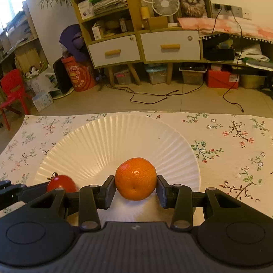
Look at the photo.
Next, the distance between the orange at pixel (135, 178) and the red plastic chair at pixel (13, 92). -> 169.0 cm
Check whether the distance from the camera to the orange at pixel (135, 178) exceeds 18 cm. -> No
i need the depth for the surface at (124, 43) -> 88.7 cm
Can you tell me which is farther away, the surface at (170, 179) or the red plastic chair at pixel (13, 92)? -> The red plastic chair at pixel (13, 92)
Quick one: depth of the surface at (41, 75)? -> 123.2 cm
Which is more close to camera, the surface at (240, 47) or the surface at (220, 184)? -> The surface at (220, 184)
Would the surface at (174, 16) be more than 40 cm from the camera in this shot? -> Yes
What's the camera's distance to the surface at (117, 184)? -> 13.2 cm
